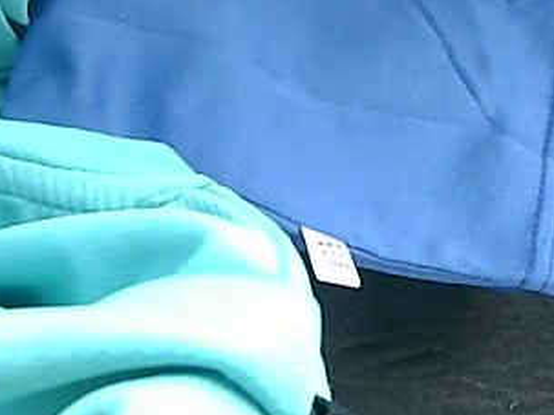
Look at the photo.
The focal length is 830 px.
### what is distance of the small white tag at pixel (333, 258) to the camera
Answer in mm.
Depth: 236 millimetres.

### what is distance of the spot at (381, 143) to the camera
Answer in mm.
Depth: 255 millimetres.

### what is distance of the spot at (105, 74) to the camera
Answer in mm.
Depth: 240 millimetres.

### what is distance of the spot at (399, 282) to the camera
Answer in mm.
Depth: 285 millimetres.

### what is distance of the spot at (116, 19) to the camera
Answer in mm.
Depth: 246 millimetres.

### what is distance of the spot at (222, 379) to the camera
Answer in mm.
Depth: 121 millimetres.

